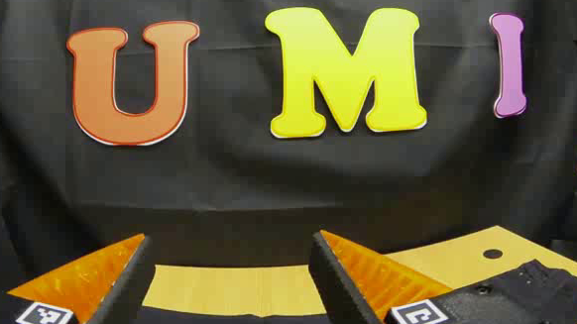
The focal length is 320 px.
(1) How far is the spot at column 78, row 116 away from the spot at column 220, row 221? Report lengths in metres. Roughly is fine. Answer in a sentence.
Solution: My estimate is 0.42 metres.
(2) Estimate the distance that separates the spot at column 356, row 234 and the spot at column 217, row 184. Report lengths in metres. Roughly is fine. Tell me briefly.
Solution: roughly 0.34 metres
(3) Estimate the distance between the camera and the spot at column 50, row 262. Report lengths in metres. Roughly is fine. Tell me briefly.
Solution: Somewhere near 0.67 metres.
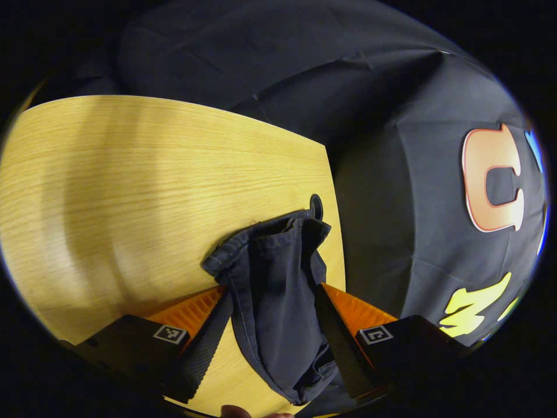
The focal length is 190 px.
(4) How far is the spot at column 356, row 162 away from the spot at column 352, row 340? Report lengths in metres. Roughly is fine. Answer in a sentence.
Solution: My estimate is 0.44 metres.
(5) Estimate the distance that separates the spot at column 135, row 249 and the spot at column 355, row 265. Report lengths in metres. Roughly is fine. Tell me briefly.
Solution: roughly 0.49 metres
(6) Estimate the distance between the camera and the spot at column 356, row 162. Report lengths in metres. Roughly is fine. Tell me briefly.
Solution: Somewhere near 0.42 metres.
